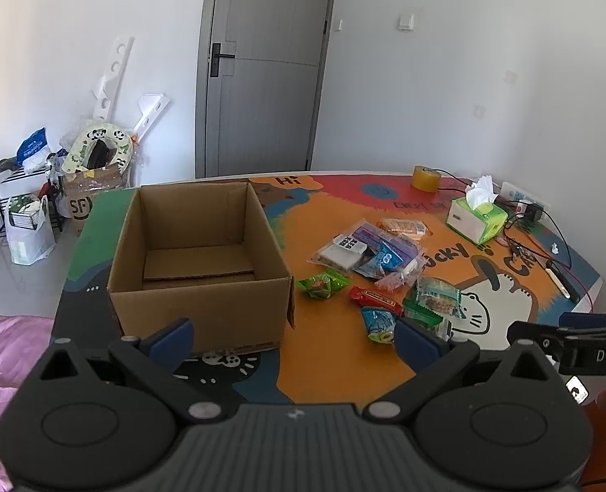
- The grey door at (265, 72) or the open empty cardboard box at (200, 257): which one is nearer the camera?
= open empty cardboard box
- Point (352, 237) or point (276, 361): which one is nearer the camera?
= point (276, 361)
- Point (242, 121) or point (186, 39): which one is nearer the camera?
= point (186, 39)
